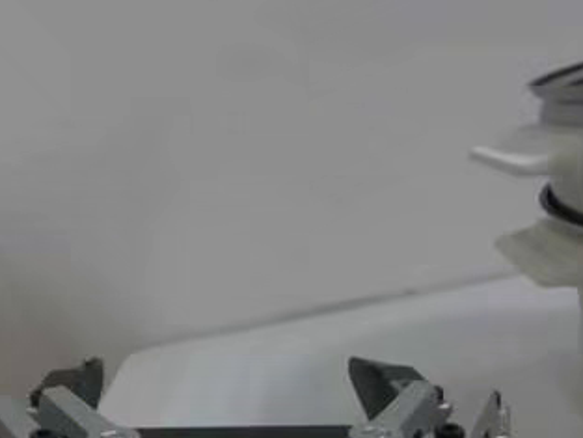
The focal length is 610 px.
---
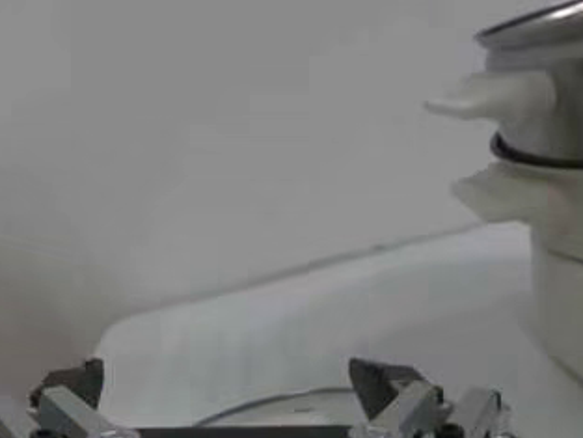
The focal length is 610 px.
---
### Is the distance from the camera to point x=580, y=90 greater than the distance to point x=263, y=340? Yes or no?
No

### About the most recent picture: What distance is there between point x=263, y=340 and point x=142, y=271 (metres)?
0.224

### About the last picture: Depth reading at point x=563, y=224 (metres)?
0.358

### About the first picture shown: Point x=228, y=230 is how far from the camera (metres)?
0.703

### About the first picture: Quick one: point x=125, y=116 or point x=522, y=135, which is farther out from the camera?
point x=125, y=116

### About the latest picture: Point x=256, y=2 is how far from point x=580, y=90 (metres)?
0.424

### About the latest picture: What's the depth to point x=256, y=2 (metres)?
0.664

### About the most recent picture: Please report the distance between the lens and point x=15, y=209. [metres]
0.709

